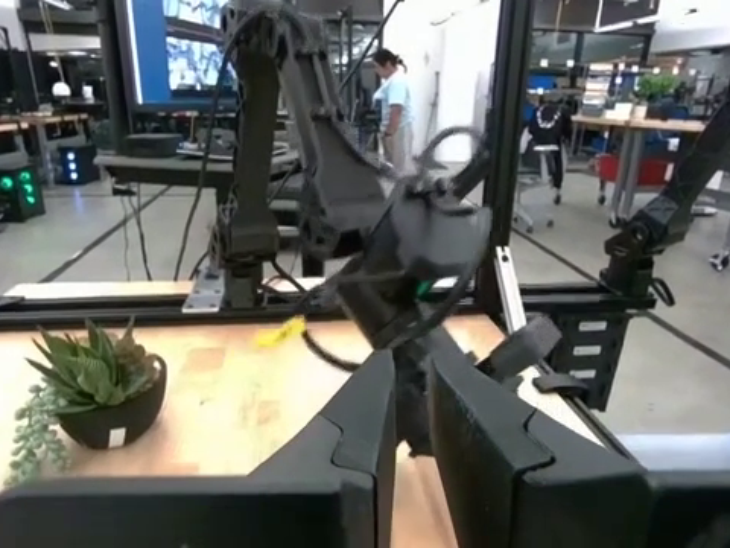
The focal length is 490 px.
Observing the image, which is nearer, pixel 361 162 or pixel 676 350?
pixel 361 162

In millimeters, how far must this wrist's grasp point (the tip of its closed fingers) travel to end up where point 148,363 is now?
379

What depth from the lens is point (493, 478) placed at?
6.6 centimetres

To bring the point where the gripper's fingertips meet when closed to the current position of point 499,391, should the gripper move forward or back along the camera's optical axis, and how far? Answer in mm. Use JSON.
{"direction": "back", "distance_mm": 28}

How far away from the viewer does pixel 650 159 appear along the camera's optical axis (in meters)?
4.271

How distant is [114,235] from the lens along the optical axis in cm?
393.7

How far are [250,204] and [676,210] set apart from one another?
58.7cm

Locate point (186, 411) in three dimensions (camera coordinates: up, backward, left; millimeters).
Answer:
(-140, -496, 182)

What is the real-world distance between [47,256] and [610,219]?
4675mm

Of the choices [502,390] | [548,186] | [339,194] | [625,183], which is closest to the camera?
[502,390]

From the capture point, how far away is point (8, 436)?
0.451 meters

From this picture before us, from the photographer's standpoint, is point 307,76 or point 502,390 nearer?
point 502,390

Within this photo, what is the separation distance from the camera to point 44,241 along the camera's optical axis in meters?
3.812

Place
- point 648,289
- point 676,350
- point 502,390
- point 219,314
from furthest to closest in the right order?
point 676,350
point 648,289
point 219,314
point 502,390

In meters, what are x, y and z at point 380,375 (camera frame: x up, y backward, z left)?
(-0.019, -0.090, -0.003)

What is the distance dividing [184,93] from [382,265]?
3.747 ft

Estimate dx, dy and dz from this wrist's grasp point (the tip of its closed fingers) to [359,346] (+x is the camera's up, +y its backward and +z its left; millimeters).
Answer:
(-73, -524, 16)

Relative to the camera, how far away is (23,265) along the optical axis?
329.6 cm

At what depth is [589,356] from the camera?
30.58 inches

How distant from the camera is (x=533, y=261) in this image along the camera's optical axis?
3.486 meters

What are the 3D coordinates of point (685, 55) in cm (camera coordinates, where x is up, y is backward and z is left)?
(222.4, -502.1, -326.2)

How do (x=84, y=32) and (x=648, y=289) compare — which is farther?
(x=84, y=32)

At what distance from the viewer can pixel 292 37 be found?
427 mm

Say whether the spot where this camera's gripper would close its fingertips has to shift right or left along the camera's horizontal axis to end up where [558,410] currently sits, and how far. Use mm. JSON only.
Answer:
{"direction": "right", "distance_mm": 195}

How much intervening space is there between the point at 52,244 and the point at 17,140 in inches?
67.41

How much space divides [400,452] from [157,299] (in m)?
0.452

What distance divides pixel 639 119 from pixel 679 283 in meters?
1.510
